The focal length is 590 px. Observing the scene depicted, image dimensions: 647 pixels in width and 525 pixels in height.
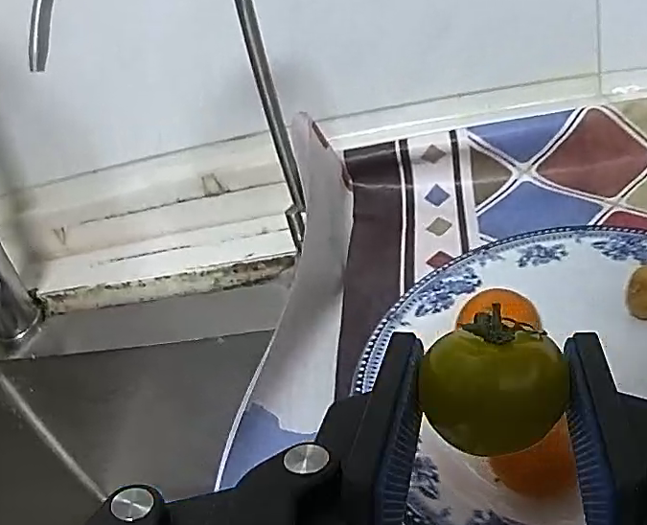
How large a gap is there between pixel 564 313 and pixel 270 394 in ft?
0.517

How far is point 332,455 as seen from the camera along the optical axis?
85 millimetres

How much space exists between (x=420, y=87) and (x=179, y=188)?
205mm

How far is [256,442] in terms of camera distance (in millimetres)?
278

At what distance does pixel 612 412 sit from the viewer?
85 mm

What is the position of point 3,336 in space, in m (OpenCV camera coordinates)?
(-0.275, 0.067, 0.444)

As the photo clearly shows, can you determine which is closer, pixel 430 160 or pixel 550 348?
pixel 550 348

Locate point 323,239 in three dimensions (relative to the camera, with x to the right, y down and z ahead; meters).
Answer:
(0.000, -0.013, 0.351)

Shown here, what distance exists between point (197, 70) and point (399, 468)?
381mm

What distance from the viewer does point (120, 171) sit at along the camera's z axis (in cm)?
46.9

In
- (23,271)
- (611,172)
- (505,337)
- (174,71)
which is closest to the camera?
(505,337)

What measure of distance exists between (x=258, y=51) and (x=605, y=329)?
23.6 cm

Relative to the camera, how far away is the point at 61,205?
19.19 inches

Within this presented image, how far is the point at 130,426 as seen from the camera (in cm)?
35.0

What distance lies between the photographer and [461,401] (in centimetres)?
10.4

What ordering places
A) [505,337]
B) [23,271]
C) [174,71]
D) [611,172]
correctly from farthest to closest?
[23,271], [174,71], [611,172], [505,337]

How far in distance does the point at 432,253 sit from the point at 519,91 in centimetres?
14.6

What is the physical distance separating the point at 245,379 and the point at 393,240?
0.132 m

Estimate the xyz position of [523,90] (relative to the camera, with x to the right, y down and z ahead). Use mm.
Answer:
(145, -127, 402)

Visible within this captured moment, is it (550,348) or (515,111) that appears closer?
(550,348)

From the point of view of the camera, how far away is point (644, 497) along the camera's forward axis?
0.224ft

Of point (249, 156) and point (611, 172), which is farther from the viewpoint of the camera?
point (249, 156)

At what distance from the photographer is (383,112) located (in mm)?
423
